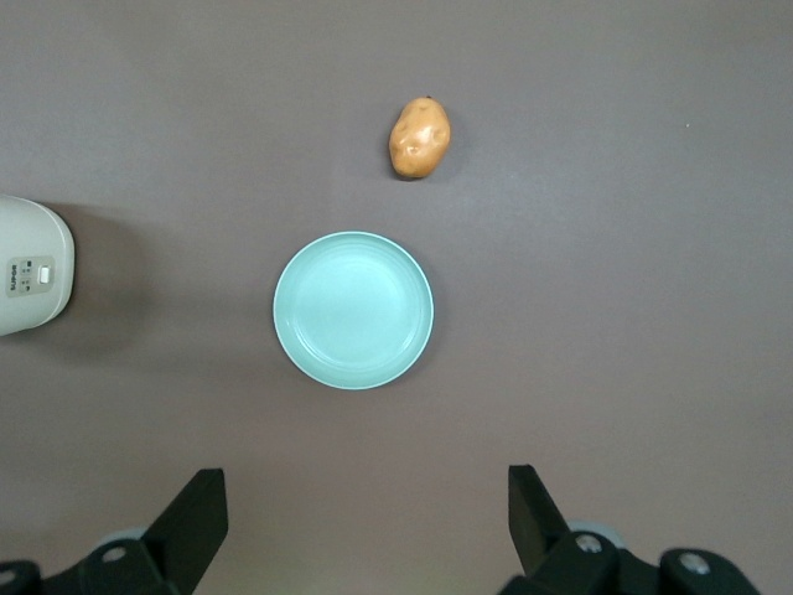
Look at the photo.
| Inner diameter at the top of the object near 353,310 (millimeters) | 184 millimeters |
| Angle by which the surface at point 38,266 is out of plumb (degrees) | 2 deg |
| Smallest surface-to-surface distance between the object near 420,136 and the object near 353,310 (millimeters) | 76 millimeters |
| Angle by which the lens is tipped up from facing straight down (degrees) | 7 deg |
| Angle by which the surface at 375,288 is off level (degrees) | 1 deg |
